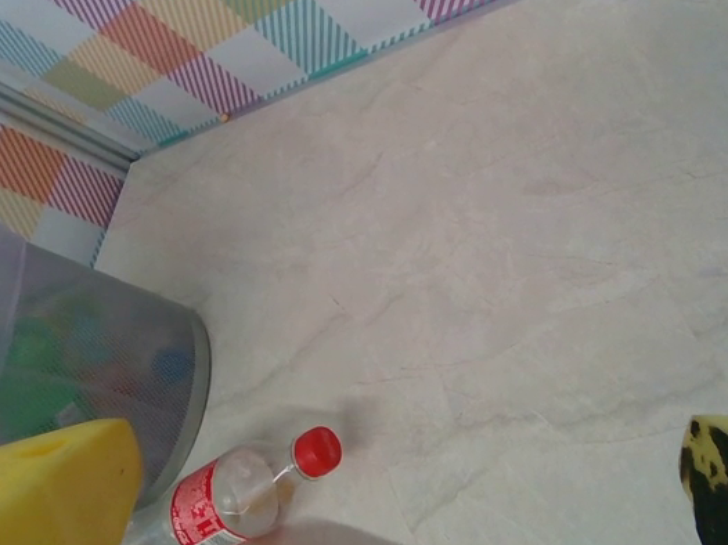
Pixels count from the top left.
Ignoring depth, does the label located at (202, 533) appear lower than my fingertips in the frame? yes
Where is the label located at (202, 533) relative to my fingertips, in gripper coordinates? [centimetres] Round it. 14 centimeters left, 27 centimeters down, 17 centimeters forward
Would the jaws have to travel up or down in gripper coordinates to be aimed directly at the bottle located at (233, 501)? down
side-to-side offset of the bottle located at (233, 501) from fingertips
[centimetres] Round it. 12 centimeters left
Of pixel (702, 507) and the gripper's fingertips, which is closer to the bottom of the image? pixel (702, 507)
